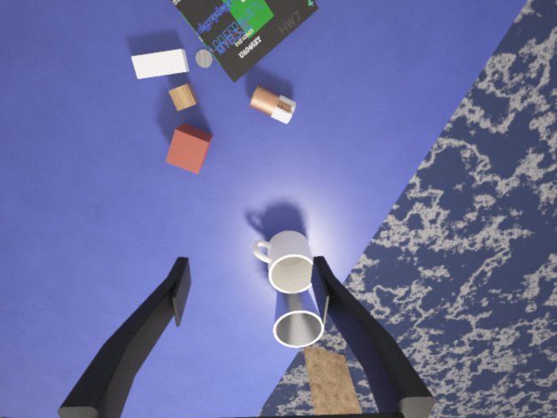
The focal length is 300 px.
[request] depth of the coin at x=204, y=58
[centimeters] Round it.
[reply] 41 centimeters
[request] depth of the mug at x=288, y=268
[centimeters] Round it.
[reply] 57 centimeters
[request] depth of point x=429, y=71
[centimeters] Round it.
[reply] 45 centimeters
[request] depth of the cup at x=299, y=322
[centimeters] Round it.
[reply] 57 centimeters
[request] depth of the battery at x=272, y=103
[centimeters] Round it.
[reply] 42 centimeters
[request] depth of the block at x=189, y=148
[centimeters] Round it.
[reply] 42 centimeters
